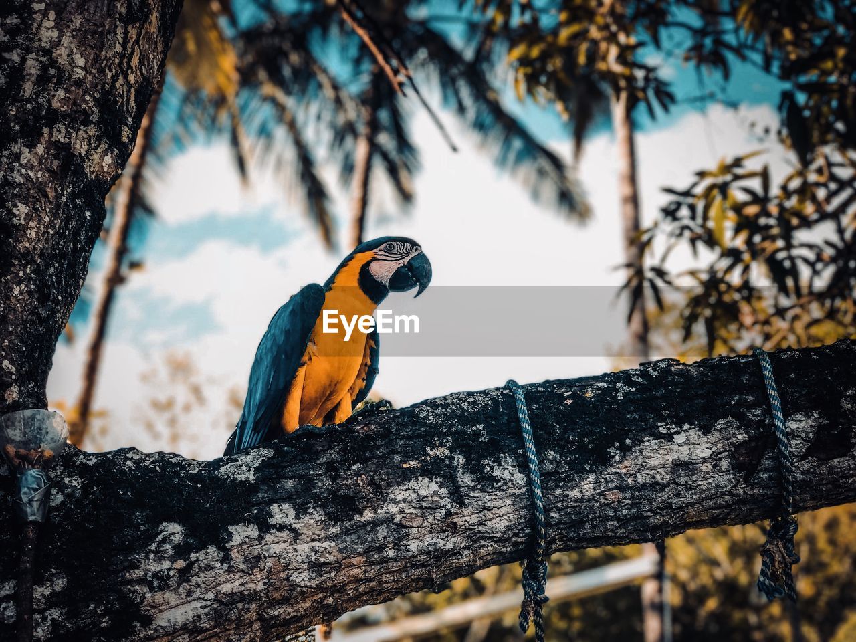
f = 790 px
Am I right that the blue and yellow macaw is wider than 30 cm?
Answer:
No
